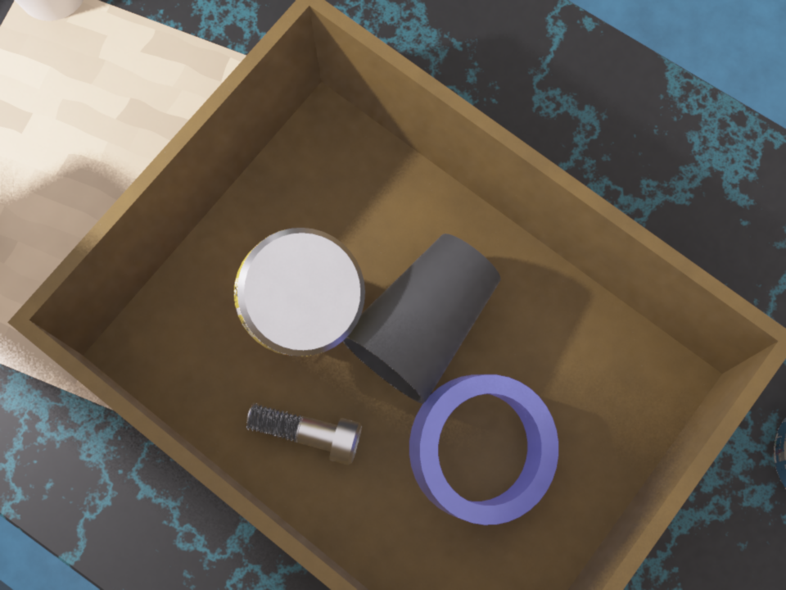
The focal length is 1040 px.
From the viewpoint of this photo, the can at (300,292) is 68.6 centimeters away.
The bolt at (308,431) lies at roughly 73.5 centimeters from the camera.
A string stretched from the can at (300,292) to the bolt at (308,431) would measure 11.0 centimeters.
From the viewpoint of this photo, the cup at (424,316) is 70.8 centimeters away.
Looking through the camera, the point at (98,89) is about 83.2 centimeters away.
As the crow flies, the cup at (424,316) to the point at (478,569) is 18.5 centimeters.
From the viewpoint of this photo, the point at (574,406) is 76.4 centimeters away.
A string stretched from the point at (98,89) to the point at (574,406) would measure 44.7 centimeters.
